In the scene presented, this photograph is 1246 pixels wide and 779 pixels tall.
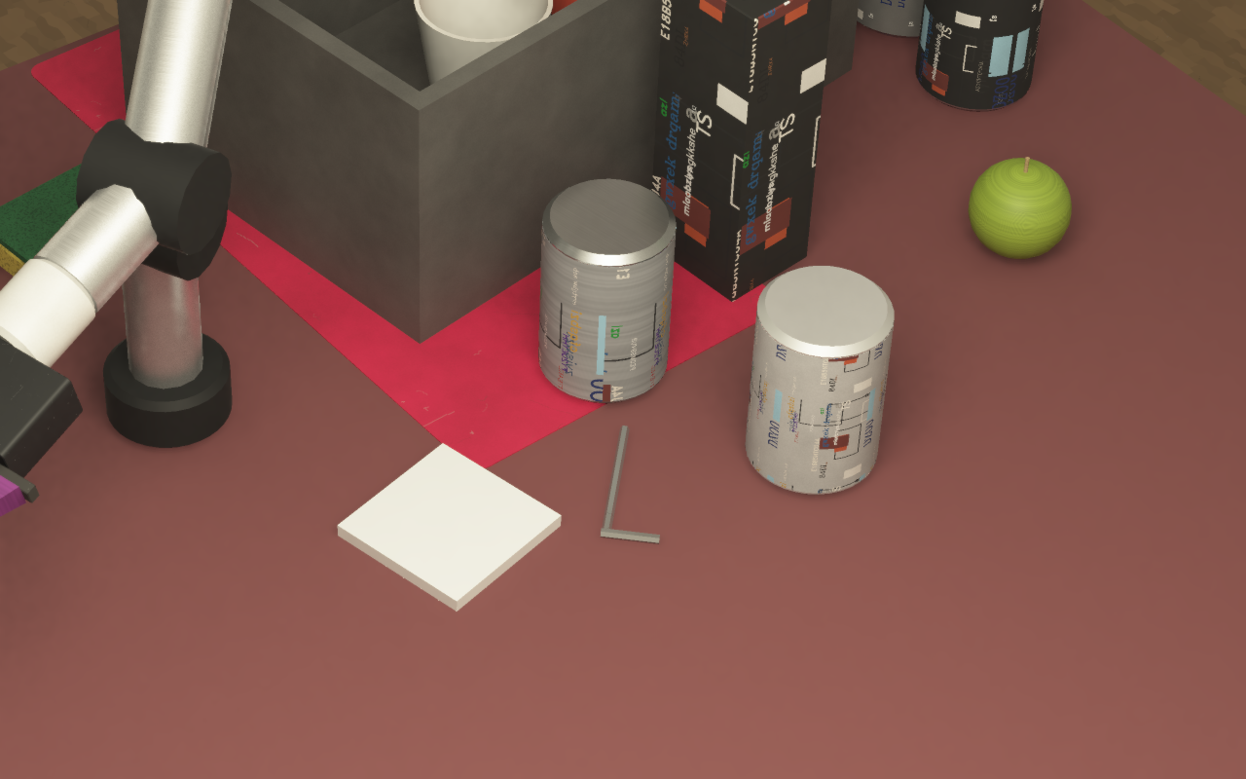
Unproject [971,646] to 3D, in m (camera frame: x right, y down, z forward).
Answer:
(0.185, 0.136, 1.757)

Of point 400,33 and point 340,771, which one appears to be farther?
point 400,33

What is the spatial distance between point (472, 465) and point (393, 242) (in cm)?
14.3

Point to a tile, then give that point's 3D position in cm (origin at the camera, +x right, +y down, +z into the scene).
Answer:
(449, 526), at (-9.4, 7.4, 179.7)

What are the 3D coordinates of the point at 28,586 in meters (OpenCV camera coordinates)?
(-0.315, 0.105, 1.763)

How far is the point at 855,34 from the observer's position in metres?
2.104

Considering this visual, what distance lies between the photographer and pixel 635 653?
5.722 feet

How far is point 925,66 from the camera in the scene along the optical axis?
2.094m

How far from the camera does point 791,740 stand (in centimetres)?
170.4

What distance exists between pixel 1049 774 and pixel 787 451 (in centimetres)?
23.9

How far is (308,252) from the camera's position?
195.5 centimetres

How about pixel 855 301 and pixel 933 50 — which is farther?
pixel 933 50

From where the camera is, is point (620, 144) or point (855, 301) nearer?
point (855, 301)

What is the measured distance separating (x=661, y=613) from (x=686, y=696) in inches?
2.36

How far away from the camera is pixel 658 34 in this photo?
1.937 metres

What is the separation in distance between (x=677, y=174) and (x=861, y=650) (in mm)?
333

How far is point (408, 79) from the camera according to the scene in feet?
6.866

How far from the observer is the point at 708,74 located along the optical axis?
1.867m
